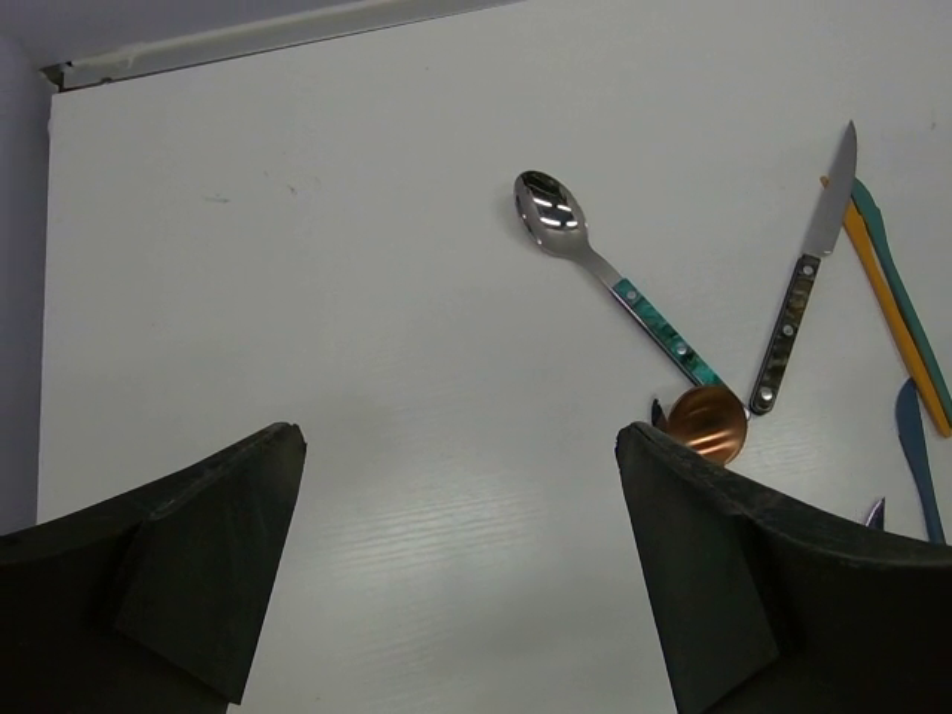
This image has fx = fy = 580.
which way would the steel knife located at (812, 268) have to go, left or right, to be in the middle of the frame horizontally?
left
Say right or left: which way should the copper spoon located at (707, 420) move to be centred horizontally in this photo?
left
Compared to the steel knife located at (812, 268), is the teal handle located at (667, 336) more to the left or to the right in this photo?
left
